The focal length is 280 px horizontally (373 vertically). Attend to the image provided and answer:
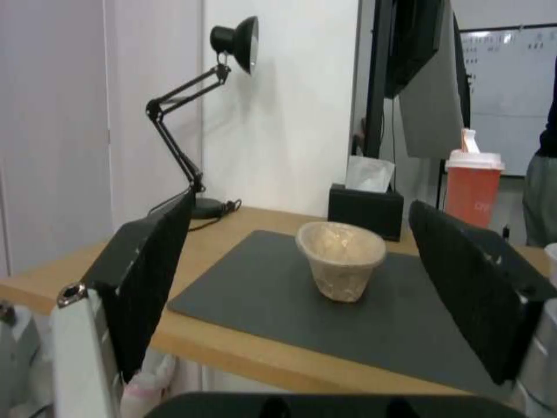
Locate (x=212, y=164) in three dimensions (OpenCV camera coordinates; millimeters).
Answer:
(-247, -132, 1078)

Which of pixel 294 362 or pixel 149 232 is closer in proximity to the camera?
pixel 149 232

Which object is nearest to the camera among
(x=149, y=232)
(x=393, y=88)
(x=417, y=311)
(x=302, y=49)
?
(x=149, y=232)

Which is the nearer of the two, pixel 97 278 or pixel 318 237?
pixel 97 278

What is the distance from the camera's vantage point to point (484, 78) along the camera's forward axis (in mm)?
2438

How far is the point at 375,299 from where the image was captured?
474 mm

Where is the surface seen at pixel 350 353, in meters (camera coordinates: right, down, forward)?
(0.092, 0.135, 0.353)

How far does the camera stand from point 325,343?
371mm

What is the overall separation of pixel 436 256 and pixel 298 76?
35.92 inches

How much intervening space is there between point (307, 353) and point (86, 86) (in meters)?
1.115

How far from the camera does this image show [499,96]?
242.0 cm

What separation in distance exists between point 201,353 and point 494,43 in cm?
307.5

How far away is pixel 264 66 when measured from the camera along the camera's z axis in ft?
3.216

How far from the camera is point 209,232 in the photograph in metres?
0.748

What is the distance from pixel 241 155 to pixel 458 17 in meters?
2.588

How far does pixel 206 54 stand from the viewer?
102.8cm

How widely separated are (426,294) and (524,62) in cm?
280.5

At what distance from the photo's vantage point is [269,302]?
0.454 meters

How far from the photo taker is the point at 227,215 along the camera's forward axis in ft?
3.000

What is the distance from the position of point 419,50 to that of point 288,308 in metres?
0.749

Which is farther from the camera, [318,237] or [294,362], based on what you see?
[318,237]

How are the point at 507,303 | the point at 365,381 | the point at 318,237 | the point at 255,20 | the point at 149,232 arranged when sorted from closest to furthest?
the point at 507,303, the point at 149,232, the point at 365,381, the point at 318,237, the point at 255,20

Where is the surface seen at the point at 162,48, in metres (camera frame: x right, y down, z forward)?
(-0.434, -0.459, 1.056)
